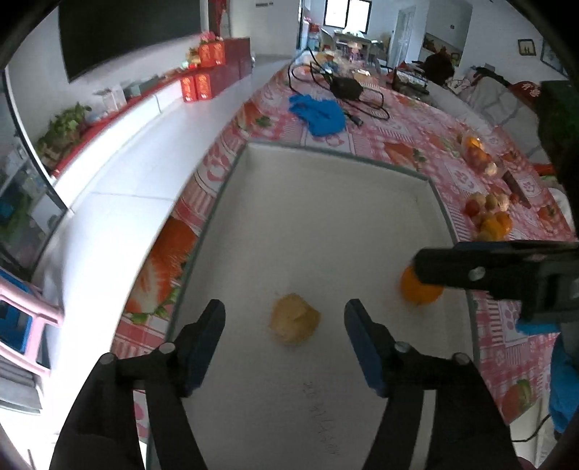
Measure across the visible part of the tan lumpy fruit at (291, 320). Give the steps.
Physical span ≈ 2.9 cm
Edges: (273, 304), (310, 336)
Apparent span = sqrt((310 - 273)^2 + (336 - 304)^2) = 49 px
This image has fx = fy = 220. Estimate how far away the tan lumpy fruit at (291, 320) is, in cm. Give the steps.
Distance from the camera = focal length * physical span / apparent span = 220 * 2.9 / 49 = 13.0 cm
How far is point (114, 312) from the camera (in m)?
0.647
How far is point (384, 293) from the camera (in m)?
0.160
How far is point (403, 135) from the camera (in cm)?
32.5
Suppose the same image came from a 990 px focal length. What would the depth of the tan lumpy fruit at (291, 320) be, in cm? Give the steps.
Distance from the camera = focal length * physical span / apparent span = 990 * 2.9 / 49 = 58.6 cm
